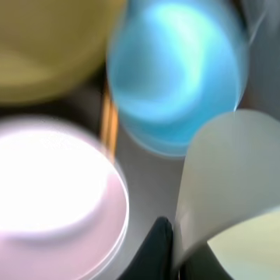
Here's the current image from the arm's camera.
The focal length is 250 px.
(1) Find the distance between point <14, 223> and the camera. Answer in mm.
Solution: 223 millimetres
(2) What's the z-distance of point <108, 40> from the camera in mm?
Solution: 235 millimetres
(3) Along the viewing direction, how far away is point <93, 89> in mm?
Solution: 237 millimetres
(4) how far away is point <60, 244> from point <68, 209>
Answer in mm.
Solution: 30 millimetres
